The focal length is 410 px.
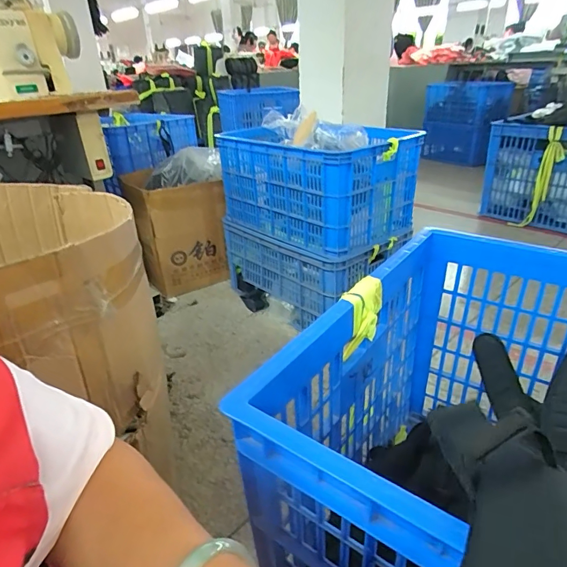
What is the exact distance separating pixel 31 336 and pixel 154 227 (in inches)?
42.84

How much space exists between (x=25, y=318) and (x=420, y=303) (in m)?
0.713

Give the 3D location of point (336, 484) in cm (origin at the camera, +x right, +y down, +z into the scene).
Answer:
(5.1, 19.7, 40.3)

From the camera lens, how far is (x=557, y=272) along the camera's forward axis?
72.8 cm

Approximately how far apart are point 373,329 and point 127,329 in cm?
37.0

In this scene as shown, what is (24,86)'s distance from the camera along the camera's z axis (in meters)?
1.149

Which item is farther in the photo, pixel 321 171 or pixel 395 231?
pixel 395 231

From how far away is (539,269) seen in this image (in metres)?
0.744

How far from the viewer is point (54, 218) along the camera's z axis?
2.700 ft

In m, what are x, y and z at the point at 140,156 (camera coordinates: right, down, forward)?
(-0.603, -0.537, 1.751)

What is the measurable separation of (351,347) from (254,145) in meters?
0.810

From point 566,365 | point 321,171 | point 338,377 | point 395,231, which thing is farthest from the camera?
point 395,231

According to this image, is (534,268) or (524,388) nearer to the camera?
(534,268)

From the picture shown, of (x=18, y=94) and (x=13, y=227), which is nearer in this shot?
(x=13, y=227)

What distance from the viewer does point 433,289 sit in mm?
872

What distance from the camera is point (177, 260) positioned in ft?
5.114

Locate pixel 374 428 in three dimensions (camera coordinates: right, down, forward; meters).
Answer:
(0.184, 0.294, 0.837)

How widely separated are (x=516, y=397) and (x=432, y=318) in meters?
0.231

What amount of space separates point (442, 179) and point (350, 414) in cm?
233.3

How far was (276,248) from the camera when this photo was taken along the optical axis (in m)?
1.356

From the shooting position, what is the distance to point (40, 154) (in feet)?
4.634

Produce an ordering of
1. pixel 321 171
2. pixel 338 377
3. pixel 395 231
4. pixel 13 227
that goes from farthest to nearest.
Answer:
pixel 395 231
pixel 321 171
pixel 13 227
pixel 338 377

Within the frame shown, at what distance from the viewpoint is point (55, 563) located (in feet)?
0.958
